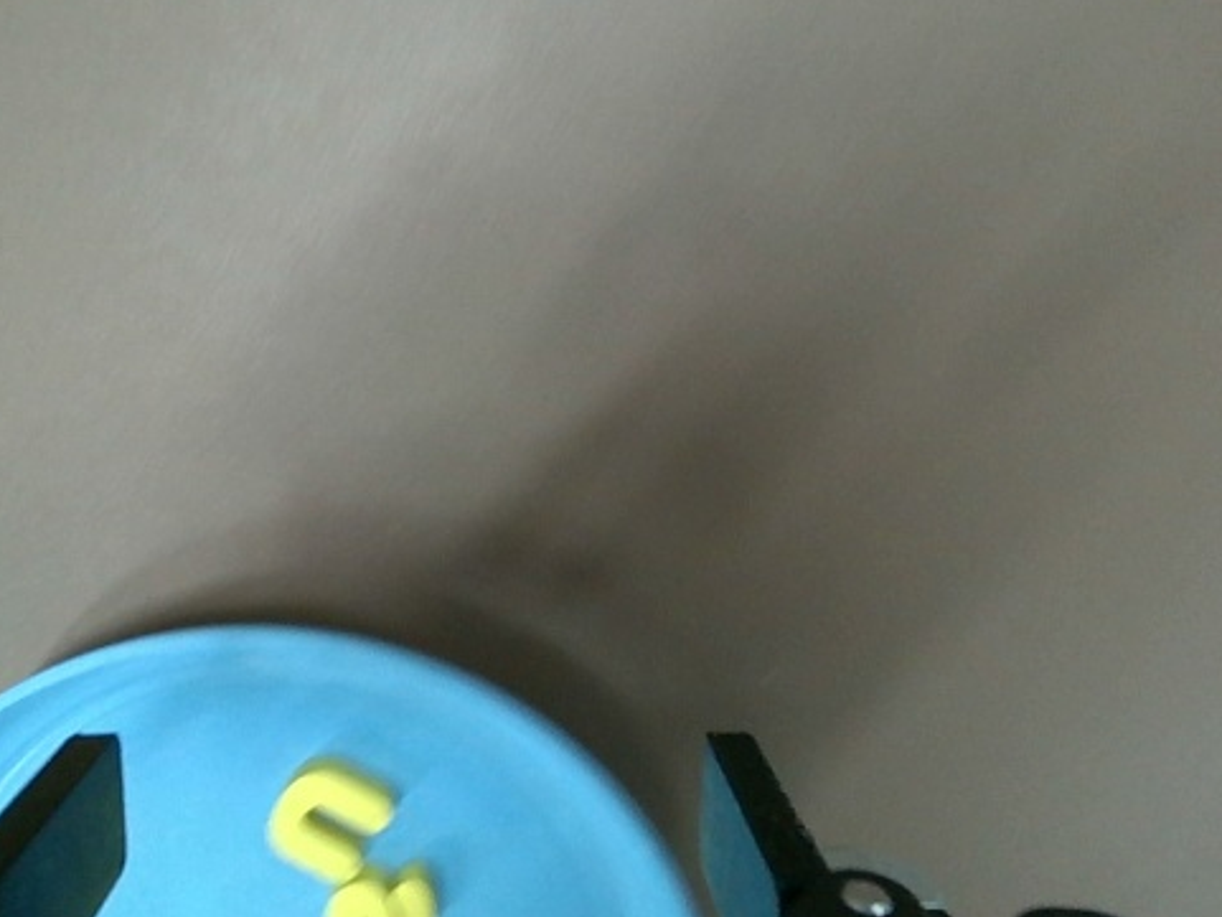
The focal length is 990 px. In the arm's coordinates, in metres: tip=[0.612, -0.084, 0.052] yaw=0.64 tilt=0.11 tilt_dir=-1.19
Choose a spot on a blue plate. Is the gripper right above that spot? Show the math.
Blue plate: at (557, 885)
Where the gripper would land: (431, 657)
Error right in the image: about 0.026 m
Error up in the image: about -0.062 m
Image right, in the arm's axes = (cos(yaw), sin(yaw)) = (cos(0.64), sin(0.64)) = (0.802, 0.597)
Image up, in the arm's axes = (-sin(yaw), cos(yaw)) = (-0.597, 0.802)
Move = error right * image right + error up * image up = 0.026 * (0.802, 0.597) + (-0.062) * (-0.597, 0.802) = (0.058, -0.034) m
Target = tip + move = (0.612, -0.084) + (0.058, -0.034) = (0.670, -0.118) m
Distance to move = sqrt(0.058^2 + (-0.034)^2) = 0.067 m
Lined up (within 0.02 m)? 0.067 >= 0.02, so no
